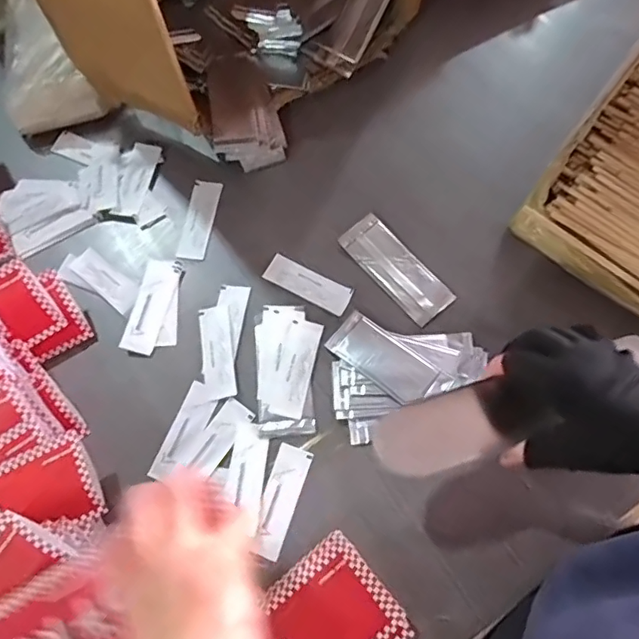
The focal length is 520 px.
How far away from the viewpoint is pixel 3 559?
375 mm

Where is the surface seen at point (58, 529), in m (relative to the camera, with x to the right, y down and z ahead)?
(-0.199, 0.160, 0.394)

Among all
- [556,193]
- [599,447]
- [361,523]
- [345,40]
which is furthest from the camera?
[345,40]

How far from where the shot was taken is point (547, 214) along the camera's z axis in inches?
18.93

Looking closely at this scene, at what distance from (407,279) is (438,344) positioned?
0.08 m

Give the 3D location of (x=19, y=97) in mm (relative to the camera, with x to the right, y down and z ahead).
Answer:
(-332, -245, 571)

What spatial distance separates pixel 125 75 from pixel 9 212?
0.20 m

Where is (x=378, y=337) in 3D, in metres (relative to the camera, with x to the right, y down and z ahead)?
(0.055, 0.017, 0.487)

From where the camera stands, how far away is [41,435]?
432 millimetres

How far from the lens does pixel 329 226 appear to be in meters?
0.53

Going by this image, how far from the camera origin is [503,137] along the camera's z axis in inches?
23.07

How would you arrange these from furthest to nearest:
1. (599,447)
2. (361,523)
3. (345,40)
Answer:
(345,40) → (361,523) → (599,447)

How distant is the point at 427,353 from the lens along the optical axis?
47.8 centimetres

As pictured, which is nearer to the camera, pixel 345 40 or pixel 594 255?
pixel 594 255

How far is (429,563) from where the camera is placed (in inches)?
16.68

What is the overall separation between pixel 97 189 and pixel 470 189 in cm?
40.3

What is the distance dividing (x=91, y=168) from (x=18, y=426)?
296 millimetres

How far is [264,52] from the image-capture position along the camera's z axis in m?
0.58

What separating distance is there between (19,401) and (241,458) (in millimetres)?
190

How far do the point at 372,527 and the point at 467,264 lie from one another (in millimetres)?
265

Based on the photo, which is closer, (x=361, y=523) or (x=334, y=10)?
(x=361, y=523)

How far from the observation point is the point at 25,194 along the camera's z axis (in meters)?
0.56

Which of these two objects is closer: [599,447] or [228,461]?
[599,447]
